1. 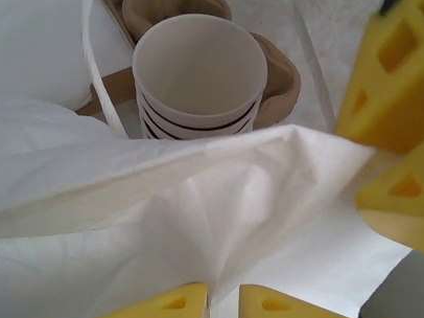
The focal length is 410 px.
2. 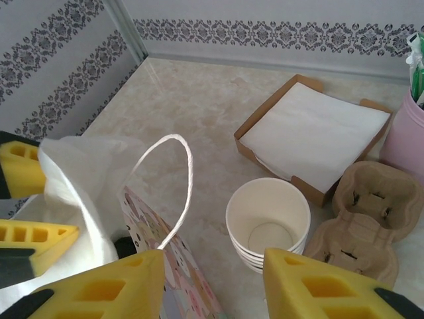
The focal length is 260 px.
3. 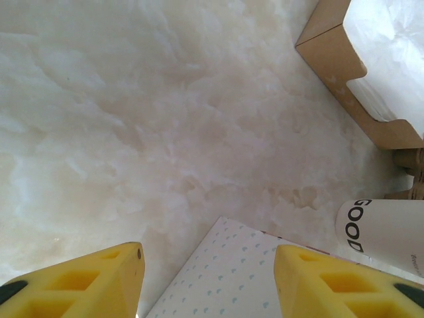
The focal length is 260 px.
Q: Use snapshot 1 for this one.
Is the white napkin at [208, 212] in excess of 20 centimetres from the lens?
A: No.
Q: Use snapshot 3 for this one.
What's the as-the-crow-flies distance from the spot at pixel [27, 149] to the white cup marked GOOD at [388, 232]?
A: 33.2 centimetres.
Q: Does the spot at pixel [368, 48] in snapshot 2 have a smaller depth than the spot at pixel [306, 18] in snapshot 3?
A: No.
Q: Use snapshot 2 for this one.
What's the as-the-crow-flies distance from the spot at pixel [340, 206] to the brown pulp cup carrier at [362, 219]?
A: 3.1 centimetres.
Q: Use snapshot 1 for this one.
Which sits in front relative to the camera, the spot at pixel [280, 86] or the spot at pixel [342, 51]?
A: The spot at pixel [280, 86].
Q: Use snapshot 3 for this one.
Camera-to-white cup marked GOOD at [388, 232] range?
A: 26.6 centimetres.
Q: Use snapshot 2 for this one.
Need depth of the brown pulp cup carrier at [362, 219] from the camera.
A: 35.8 centimetres.
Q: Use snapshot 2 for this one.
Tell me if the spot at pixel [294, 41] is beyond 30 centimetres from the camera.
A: Yes.
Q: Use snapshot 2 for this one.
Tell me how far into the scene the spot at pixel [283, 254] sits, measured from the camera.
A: 8.3 centimetres.
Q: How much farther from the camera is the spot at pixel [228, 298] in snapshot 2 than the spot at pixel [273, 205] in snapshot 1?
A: 30.9 centimetres.
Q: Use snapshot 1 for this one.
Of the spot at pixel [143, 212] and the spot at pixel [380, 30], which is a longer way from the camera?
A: The spot at pixel [143, 212].
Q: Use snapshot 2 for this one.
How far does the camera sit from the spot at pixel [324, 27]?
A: 56.8 centimetres.
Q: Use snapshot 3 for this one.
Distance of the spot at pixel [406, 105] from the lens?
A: 32.2 centimetres.
